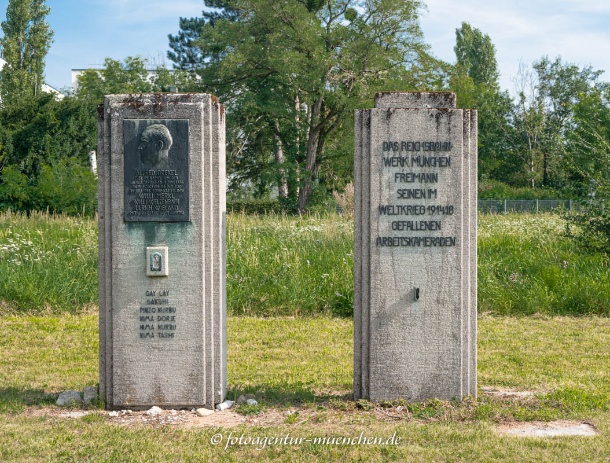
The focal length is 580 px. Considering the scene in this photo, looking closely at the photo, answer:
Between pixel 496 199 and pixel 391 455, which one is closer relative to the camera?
pixel 391 455

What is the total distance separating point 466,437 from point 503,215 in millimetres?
14662

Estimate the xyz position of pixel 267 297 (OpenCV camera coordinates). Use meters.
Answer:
(-0.58, 1.00, 8.77)

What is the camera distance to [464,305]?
15.8 feet

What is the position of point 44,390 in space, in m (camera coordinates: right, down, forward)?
(-2.43, 1.48, 5.38)

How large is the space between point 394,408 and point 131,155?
299cm

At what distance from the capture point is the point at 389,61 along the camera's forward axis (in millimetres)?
25703

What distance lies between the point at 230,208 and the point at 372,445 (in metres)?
26.3

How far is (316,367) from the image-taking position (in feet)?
20.3

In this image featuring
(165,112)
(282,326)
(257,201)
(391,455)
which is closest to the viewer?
(391,455)

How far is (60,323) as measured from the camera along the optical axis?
8.04 meters

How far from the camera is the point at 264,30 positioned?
26.9 metres

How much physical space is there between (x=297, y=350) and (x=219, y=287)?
2402mm

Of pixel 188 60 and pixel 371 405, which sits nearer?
pixel 371 405

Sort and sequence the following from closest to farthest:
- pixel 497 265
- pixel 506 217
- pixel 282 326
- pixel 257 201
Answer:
1. pixel 282 326
2. pixel 497 265
3. pixel 506 217
4. pixel 257 201

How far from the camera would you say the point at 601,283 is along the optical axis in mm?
8797

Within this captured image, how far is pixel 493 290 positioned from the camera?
8.89m

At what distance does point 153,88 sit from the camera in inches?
1500

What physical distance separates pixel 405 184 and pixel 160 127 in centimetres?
206

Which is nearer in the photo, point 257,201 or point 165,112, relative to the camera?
point 165,112

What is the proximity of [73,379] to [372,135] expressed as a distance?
3759mm

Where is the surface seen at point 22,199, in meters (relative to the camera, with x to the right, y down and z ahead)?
(-8.99, -1.00, 18.33)

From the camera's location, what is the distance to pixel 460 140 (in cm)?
477
